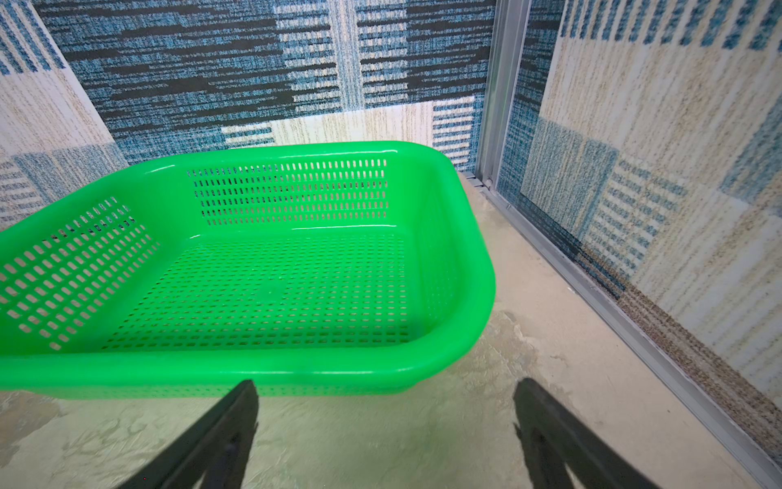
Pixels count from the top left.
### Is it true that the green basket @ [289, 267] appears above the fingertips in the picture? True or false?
True

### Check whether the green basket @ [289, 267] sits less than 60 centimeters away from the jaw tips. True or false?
True

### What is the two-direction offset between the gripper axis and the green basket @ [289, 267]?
11.5 centimeters to the left / 7.8 centimeters down

